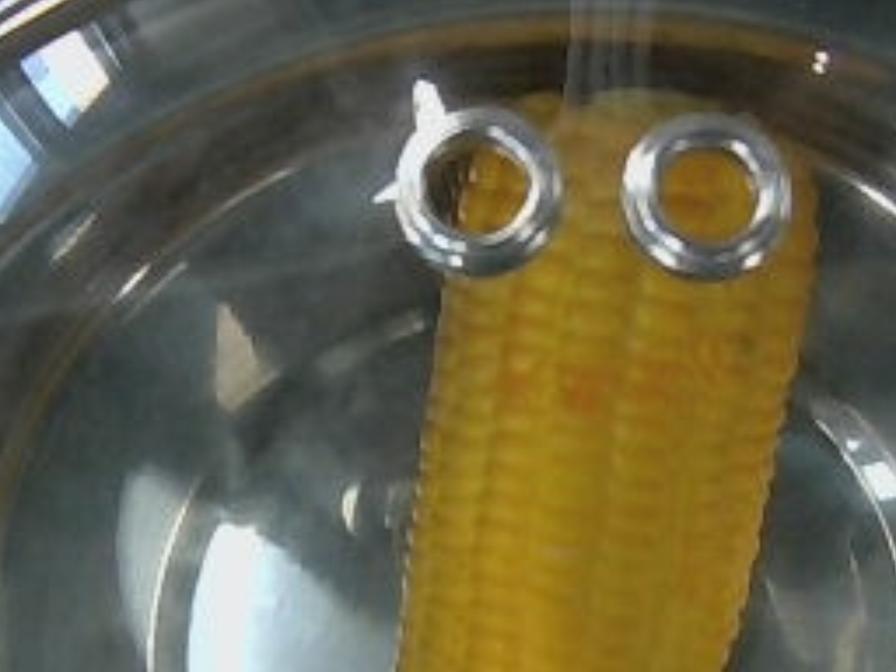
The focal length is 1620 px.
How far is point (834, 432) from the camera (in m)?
0.264
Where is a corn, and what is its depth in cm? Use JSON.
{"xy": [603, 414], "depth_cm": 21.7}
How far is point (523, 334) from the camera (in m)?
0.217
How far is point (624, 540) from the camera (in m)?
0.220
